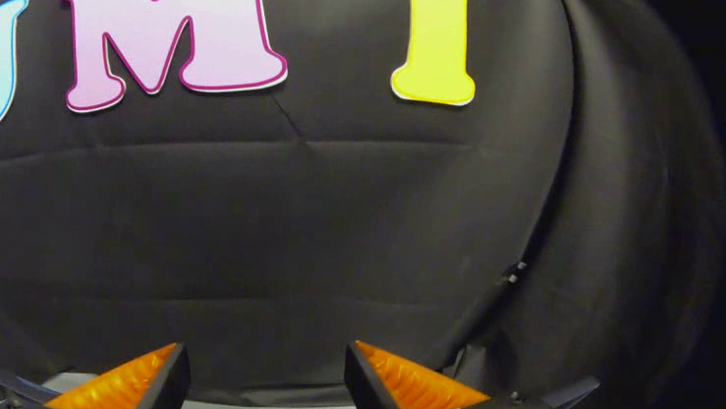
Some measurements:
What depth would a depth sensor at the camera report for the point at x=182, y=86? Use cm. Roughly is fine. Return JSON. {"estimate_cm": 38}
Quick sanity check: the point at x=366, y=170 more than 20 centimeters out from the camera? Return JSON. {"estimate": true}
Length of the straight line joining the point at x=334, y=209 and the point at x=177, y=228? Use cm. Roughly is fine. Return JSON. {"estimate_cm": 27}
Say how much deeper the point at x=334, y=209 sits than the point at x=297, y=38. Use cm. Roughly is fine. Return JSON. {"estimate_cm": 13}
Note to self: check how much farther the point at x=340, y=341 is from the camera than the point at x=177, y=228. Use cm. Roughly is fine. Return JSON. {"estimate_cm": 22}
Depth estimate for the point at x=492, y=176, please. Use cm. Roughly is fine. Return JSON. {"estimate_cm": 60}
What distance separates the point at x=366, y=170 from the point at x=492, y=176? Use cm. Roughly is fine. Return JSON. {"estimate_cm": 27}
